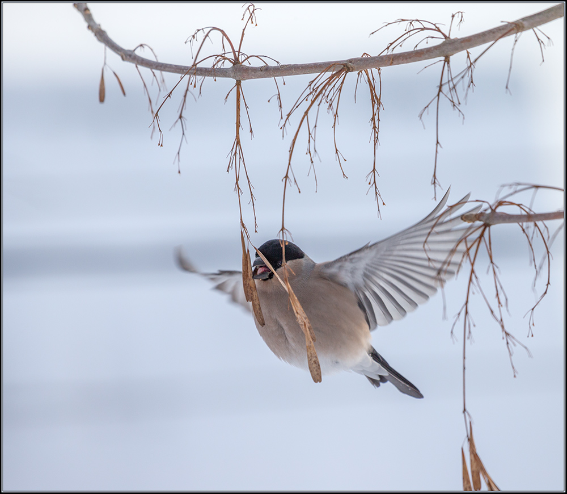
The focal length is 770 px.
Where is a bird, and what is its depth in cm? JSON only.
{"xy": [350, 292], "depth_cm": 49.1}
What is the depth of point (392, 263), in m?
0.468
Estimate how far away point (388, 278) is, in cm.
47.3
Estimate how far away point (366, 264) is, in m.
0.472
